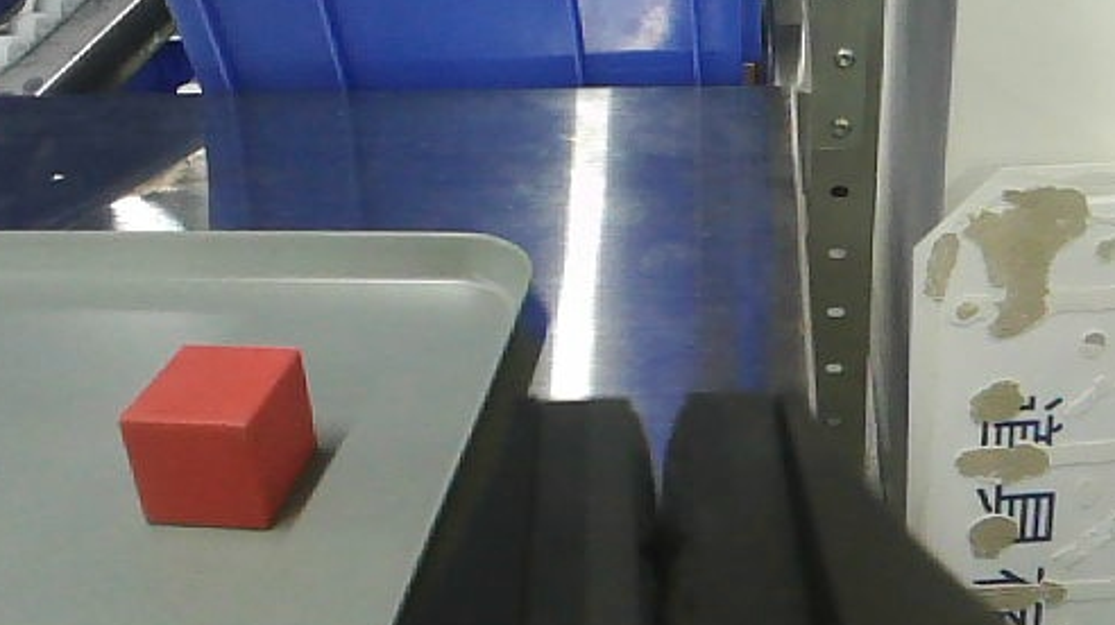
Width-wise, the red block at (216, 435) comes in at 5.4 cm.
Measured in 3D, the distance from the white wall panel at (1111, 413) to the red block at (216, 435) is 78.3 cm.
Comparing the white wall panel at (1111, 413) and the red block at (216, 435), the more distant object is the white wall panel.
